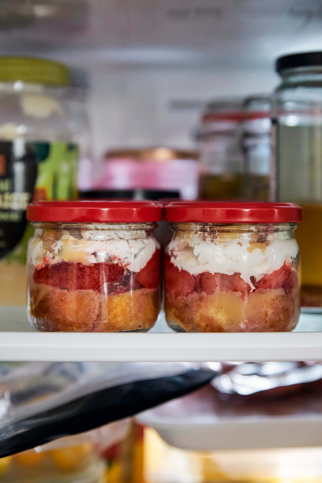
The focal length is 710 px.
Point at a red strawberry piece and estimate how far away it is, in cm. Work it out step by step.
Pixel: (78, 274)
Endpoints: (33, 277), (123, 273)
Span in pixels = √((123 - 33)² + (277 - 273)²) = 90 px
Real span ≈ 5.2 cm
Depth = focal length × real span / span in pixels = 710 × 5.2 / 90 = 41.0 cm
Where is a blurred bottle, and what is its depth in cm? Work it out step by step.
Pixel: (257, 147)
Endpoints: (256, 96), (258, 200)
Span in pixels = √((258 - 256)² + (200 - 96)²) = 104 px
Real span ≈ 8.9 cm
Depth = focal length × real span / span in pixels = 710 × 8.9 / 104 = 60.8 cm
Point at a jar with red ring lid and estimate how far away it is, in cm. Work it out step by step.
Pixel: (94, 266)
Endpoints: (35, 327), (154, 201)
Span in pixels = √((154 - 35)² + (327 - 201)²) = 173 px
Real span ≈ 10.2 cm
Depth = focal length × real span / span in pixels = 710 × 10.2 / 173 = 41.9 cm
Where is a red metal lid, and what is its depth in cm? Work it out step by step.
Pixel: (233, 212)
Endpoints: (165, 211), (300, 212)
Span in pixels = √((300 - 165)² + (212 - 211)²) = 135 px
Real span ≈ 7.9 cm
Depth = focal length × real span / span in pixels = 710 × 7.9 / 135 = 41.5 cm
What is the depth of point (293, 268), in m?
0.428
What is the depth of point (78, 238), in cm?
41.5
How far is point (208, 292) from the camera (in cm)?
41.3
